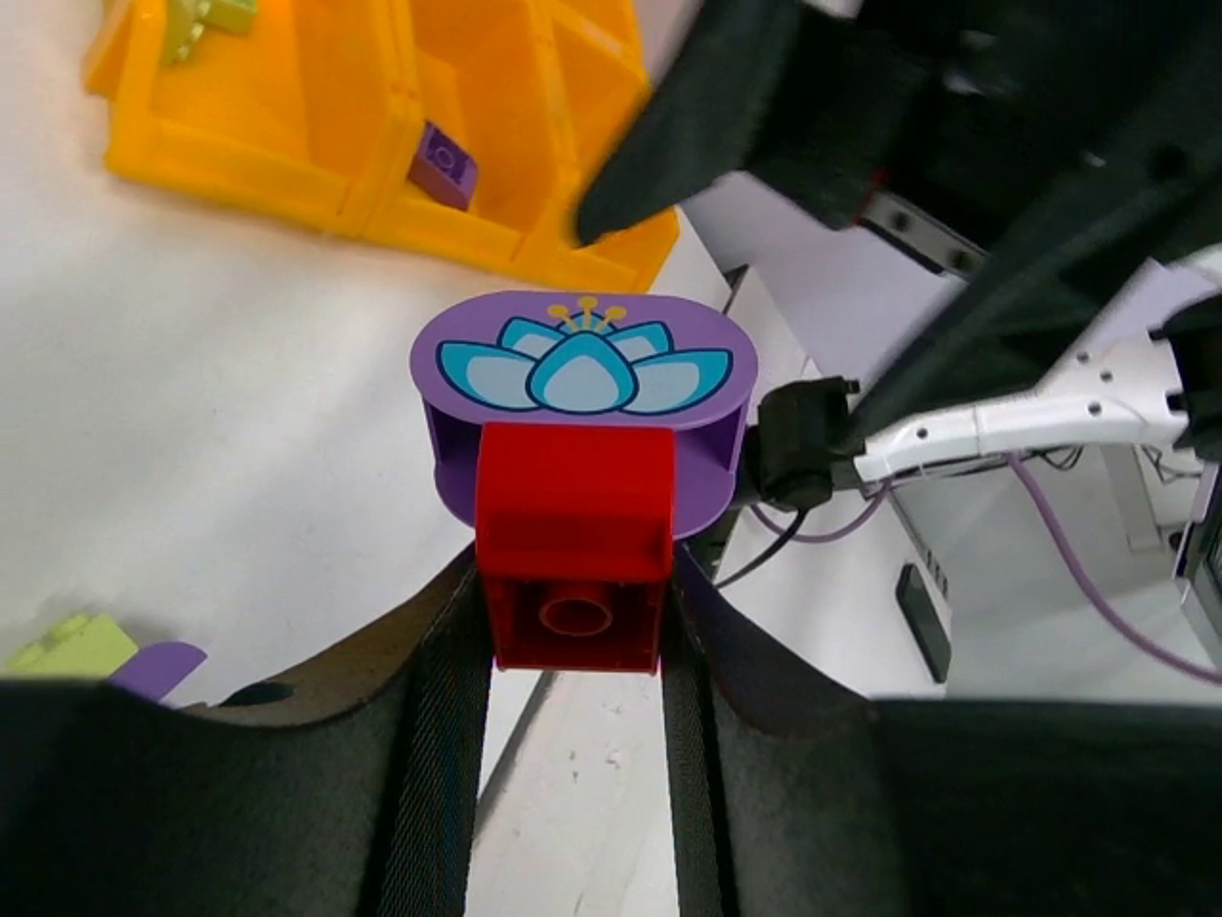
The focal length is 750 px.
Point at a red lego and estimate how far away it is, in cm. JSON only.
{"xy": [575, 501], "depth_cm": 11.6}
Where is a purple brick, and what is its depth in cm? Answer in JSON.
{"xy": [443, 170], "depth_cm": 46.3}
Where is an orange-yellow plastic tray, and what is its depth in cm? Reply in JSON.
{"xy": [291, 119], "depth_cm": 41.3}
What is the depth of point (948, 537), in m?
1.066
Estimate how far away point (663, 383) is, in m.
0.129
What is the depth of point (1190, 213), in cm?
15.7
